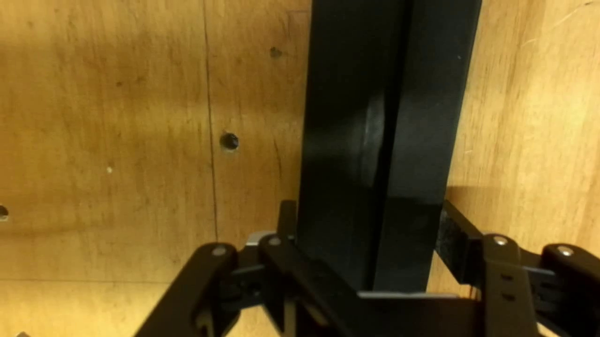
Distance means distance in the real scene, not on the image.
line length pixel [452, 133] to pixel [188, 20] ... 127 millimetres
pixel [197, 84] → pixel [408, 163] length ... 105 millimetres
straight-line distance pixel [85, 290] to pixel [225, 61] ... 152 millimetres
additional distance pixel [85, 290] beyond pixel [452, 133] ... 61 millimetres
pixel [197, 84] distance from viewpoint ... 167 millimetres
pixel [408, 163] distance from viewpoint ... 138 millimetres
pixel [121, 198] depth ... 182 millimetres
depth at pixel [225, 61] ... 164 millimetres
